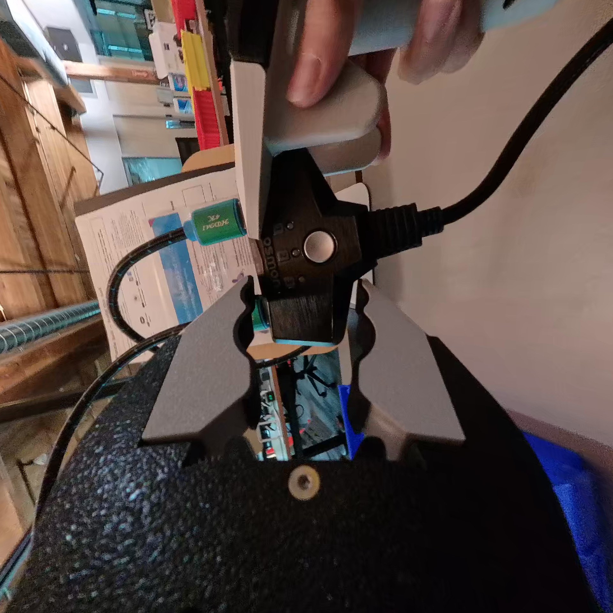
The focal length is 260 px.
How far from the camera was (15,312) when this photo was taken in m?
3.232

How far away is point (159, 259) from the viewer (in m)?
0.435

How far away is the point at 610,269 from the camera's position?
0.627ft

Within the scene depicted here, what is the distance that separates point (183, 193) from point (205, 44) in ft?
5.263

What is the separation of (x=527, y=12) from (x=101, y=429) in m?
0.207

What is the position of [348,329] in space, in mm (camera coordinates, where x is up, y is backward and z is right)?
(-54, -597, 98)

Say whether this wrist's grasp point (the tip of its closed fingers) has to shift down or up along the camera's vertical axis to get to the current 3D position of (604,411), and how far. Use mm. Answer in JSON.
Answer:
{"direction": "down", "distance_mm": 99}

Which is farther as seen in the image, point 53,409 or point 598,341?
point 53,409

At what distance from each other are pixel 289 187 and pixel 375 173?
0.353 m

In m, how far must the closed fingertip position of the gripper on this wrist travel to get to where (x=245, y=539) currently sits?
0.122

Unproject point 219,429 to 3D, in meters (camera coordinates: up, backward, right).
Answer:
(-0.031, -0.065, -0.022)

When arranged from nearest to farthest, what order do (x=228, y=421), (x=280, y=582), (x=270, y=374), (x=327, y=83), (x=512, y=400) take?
1. (x=280, y=582)
2. (x=228, y=421)
3. (x=327, y=83)
4. (x=512, y=400)
5. (x=270, y=374)

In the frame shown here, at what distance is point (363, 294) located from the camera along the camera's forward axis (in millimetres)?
121

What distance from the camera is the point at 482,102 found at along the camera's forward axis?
0.249 metres

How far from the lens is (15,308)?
3.229 m

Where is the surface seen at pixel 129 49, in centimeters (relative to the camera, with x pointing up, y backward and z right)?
(492.9, -493.6, -339.1)

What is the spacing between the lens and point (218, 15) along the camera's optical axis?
1447 mm

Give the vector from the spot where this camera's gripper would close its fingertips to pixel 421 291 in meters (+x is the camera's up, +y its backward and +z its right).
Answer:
(0.007, -0.215, 0.165)

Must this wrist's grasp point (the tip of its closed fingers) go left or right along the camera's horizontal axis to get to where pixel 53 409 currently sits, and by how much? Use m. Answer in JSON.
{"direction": "left", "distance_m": 0.650}

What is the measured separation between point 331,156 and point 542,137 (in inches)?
8.07

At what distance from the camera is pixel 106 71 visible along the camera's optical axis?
4.954 metres

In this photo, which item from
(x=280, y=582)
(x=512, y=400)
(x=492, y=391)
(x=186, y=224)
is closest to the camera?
(x=280, y=582)

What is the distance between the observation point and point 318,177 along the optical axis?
0.121 meters

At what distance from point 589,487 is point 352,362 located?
0.418 metres

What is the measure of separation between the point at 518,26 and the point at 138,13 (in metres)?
7.346

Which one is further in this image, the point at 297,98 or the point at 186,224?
the point at 186,224

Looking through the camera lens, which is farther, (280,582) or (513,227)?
(513,227)
